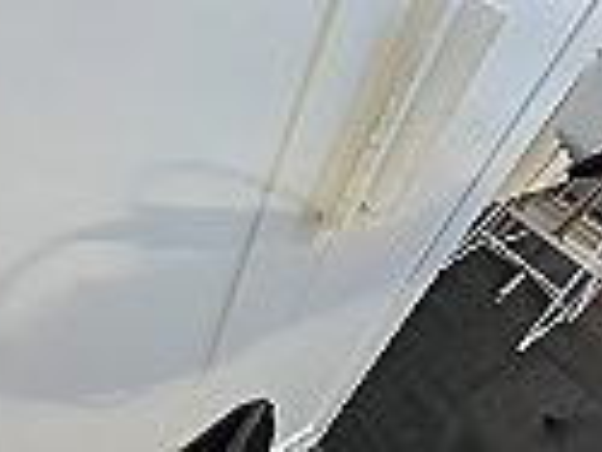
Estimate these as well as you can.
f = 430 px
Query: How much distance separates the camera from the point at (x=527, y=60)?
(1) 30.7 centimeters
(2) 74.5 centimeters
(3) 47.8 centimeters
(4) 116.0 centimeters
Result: (3)
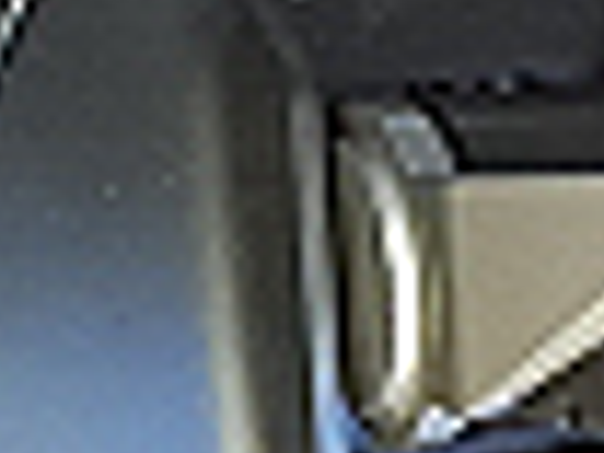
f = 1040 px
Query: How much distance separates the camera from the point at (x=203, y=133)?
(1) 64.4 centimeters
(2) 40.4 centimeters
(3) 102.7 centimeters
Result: (2)
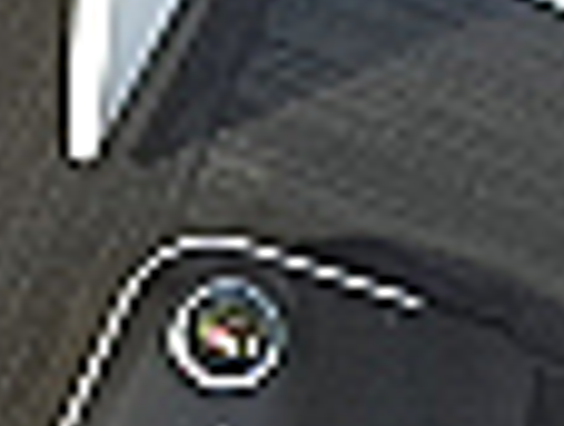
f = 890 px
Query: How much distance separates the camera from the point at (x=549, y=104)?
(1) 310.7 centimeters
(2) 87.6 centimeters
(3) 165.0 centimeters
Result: (2)
